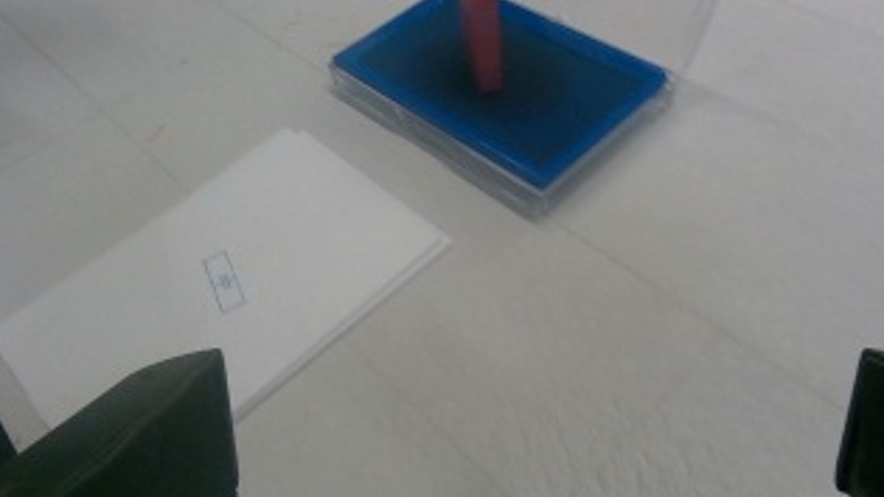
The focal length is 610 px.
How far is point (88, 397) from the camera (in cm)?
22.0
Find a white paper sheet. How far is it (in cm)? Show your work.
Pixel: (251, 273)
Opposite edges: (47, 420), (381, 192)
Size in pixels = sqrt((381 - 47)**2 + (420 - 192)**2) = 404 px
Actual size ~ 15.1 cm
Distance from the camera = focal length * actual size / size in pixels = 610 * 15.1 / 404 = 22.8 cm
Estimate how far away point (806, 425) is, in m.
0.190
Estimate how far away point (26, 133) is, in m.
0.308
